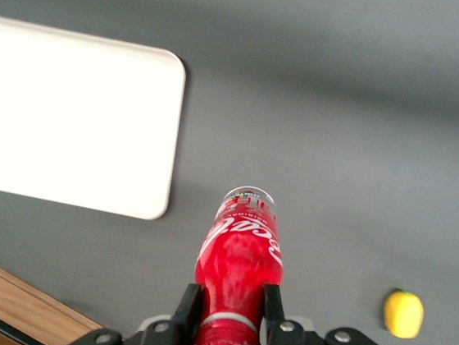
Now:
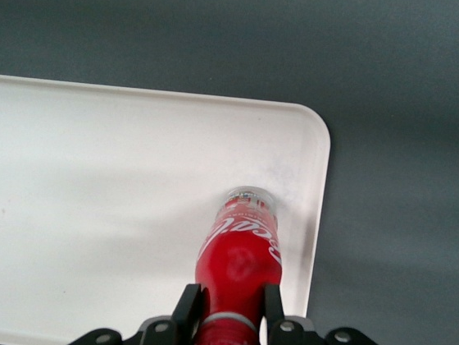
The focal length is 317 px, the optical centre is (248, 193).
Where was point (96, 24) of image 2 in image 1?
out of view
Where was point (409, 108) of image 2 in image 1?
[231, 59]
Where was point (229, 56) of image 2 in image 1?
[130, 19]
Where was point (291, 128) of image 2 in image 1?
[164, 65]
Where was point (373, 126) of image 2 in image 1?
[211, 68]
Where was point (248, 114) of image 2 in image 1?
[140, 55]
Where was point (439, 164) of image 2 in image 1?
[248, 94]
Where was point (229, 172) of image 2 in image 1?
[128, 89]
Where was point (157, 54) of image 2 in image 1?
[88, 13]
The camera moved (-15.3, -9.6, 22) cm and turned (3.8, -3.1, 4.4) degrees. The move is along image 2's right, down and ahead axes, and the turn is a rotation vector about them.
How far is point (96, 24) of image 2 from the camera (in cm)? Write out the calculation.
Same point in image 1: out of view, so can't triangulate
Depth by eye: about 27.9 cm
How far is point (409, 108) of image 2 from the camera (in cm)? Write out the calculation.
Same point in image 1: (231, 59)
Lens distortion: small
With the camera's turn undone = (231, 59) rotated by (-3.8, 3.1, -4.4) degrees = (239, 84)
Parallax in x = 239 - 409 = -170 px
Pixels from centre = 239 - 248 = -9 px
Depth = (focal length * move right - pixels from centre * move ahead) / parallax = (317 * (-15.3) - (-9) * 22) / (-170) = (-4850.1 - (-198)) / (-170) = -4652.1 / (-170) = 27.4 cm
